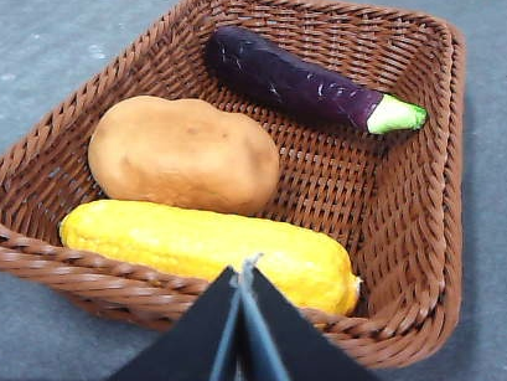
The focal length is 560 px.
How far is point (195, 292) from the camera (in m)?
0.18
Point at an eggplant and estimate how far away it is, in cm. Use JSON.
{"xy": [306, 81], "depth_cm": 33.5}
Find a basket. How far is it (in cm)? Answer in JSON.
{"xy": [420, 186], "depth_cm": 24.9}
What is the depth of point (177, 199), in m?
0.25
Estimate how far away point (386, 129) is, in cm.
30.6
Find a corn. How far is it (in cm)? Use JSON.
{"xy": [207, 251], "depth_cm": 22.0}
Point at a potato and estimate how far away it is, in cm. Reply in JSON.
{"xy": [185, 154], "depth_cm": 24.5}
